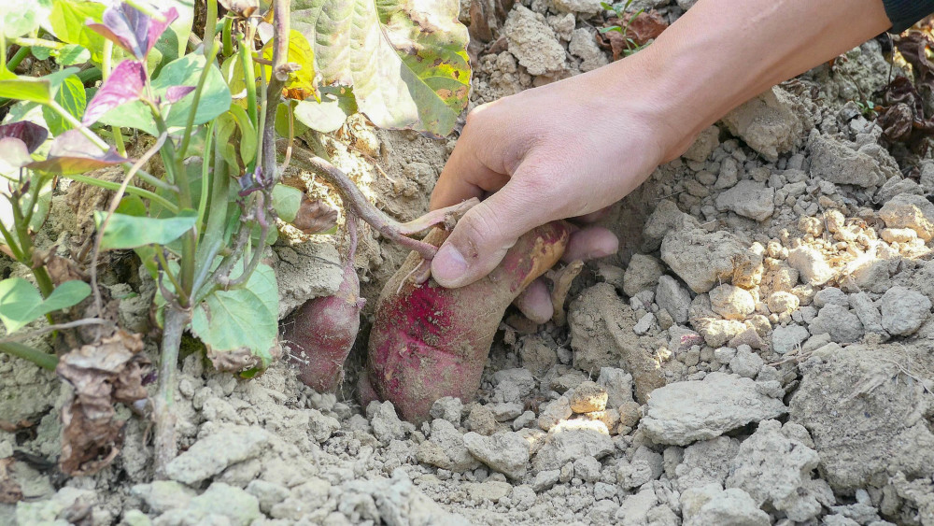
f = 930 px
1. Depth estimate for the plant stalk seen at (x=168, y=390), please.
39.7 cm.
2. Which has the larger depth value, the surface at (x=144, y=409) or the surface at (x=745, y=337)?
The surface at (x=745, y=337).
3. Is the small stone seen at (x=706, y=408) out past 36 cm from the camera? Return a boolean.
True
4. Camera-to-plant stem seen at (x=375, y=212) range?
51.5 cm.
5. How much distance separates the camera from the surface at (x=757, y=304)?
52.8 cm.
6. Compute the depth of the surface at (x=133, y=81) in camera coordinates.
35.9 cm.
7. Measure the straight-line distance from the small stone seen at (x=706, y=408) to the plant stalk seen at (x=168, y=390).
25.4 cm.
